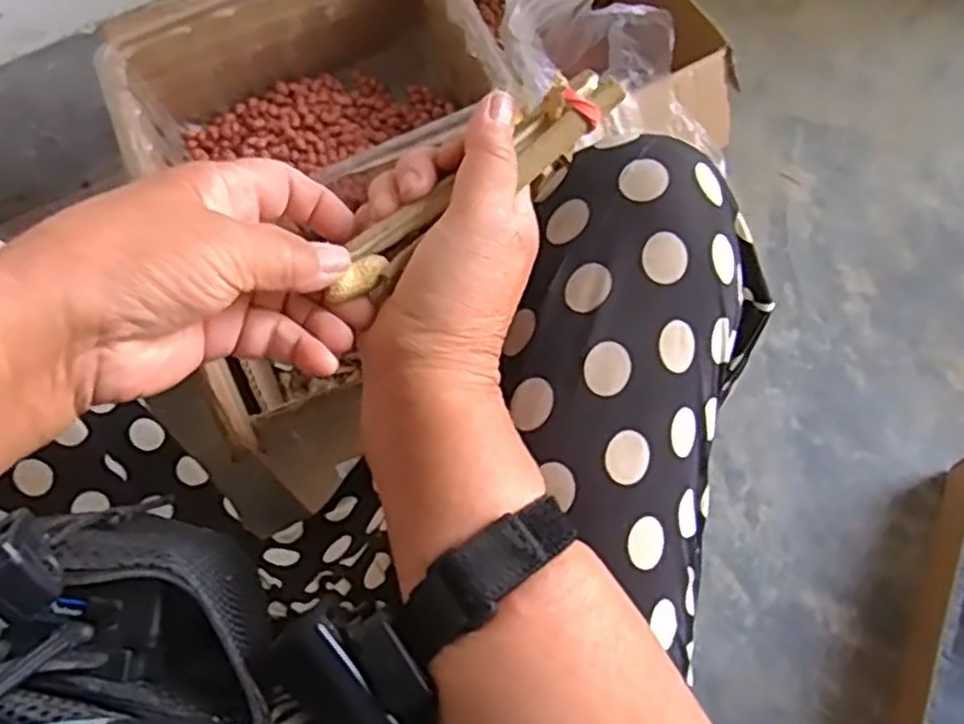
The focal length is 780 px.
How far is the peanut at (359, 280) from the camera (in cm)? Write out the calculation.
Edges: (382, 255), (334, 305)
Actual span ≈ 2.8 cm
Span in the image = √((382 − 334)² + (305 − 255)²) = 69 px
Depth = focal length × actual span / span in the image = 780 × 2.8 / 69 = 31.7 cm
